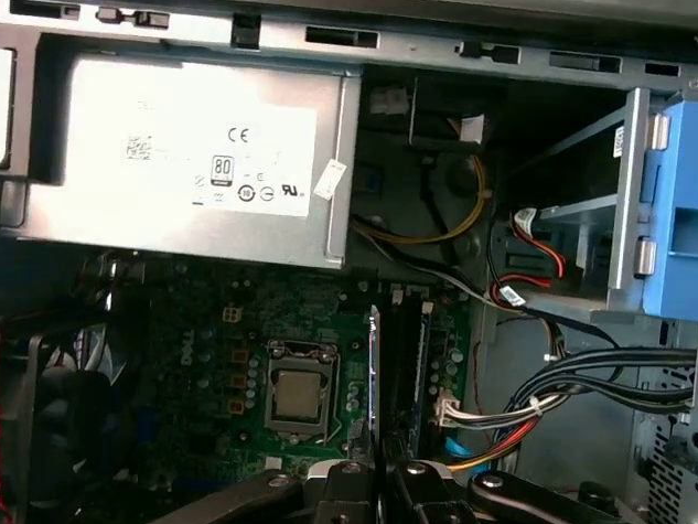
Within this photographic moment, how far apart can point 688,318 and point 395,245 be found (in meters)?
0.185

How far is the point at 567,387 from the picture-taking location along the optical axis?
0.847 feet

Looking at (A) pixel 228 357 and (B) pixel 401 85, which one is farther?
(A) pixel 228 357

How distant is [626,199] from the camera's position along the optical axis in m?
0.166

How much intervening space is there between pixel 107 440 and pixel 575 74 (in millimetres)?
290

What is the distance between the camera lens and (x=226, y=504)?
0.295ft

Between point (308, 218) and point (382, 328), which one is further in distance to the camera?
point (382, 328)

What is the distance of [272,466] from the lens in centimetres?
31.1

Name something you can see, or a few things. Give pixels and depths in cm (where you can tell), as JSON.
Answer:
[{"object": "blue drive bracket", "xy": [675, 209], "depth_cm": 16.2}, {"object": "processor socket", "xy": [297, 396], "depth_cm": 30.9}, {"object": "power supply", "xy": [196, 152], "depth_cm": 17.3}, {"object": "ram", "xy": [374, 374]}]

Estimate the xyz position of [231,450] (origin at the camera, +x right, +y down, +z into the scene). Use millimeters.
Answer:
(-86, 138, 316)

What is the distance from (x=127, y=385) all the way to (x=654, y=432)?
37.1 cm

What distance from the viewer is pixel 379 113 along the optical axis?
24.4 cm

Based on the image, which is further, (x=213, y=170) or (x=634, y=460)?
(x=634, y=460)

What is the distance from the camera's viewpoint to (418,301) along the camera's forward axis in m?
0.300

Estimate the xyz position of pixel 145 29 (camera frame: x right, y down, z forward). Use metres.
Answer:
(-0.076, -0.087, 0.163)

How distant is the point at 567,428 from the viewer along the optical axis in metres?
0.340

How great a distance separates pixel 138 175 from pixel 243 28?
7.0cm

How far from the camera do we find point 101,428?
23.1 centimetres
